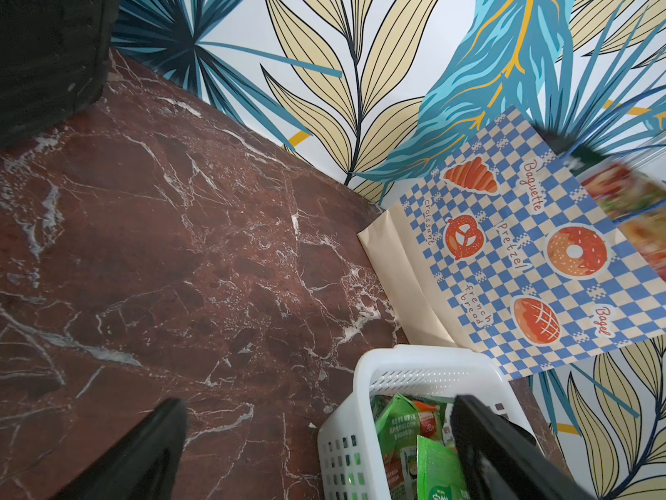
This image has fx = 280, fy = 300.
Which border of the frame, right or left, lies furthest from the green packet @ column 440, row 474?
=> left
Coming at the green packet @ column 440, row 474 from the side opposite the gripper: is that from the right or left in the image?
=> right
